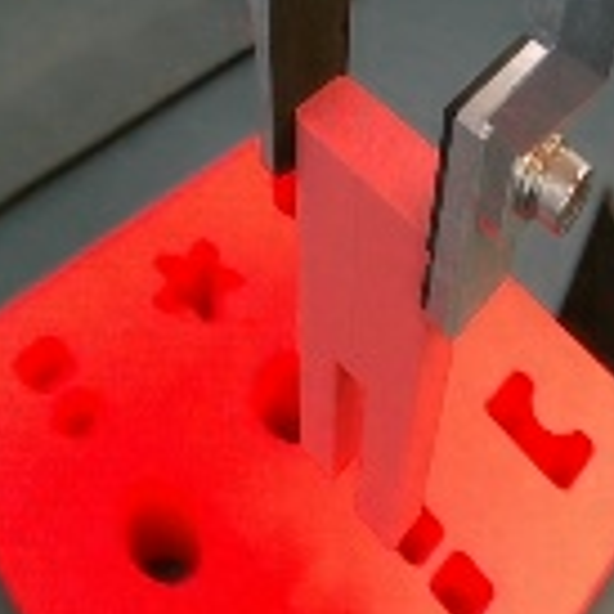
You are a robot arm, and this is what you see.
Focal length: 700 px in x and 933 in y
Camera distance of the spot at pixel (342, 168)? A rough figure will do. 15 centimetres
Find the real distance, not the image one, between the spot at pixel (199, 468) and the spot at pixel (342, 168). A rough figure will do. 15 centimetres
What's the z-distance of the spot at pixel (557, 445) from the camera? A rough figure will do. 29 centimetres
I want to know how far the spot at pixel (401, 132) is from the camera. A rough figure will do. 15 centimetres
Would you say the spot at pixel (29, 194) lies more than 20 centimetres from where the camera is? Yes
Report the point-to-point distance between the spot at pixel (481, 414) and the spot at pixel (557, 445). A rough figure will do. 3 centimetres
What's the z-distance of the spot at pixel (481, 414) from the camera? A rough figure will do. 29 centimetres
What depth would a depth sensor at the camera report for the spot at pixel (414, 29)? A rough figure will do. 52 centimetres
